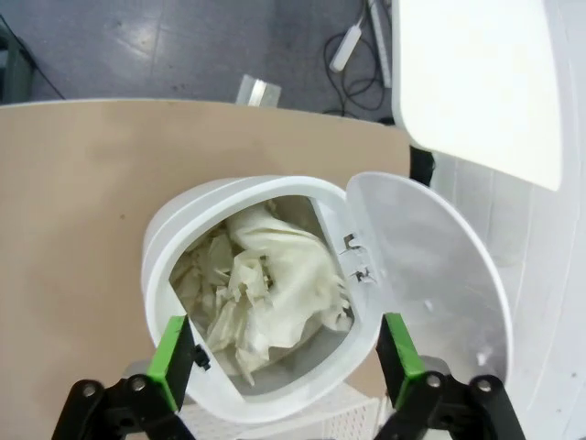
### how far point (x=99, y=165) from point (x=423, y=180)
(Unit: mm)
1419

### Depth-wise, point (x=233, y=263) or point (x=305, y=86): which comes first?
point (x=233, y=263)

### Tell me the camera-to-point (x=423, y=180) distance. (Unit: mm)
1428

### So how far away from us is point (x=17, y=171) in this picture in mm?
200

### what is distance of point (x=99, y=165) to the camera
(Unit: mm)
232

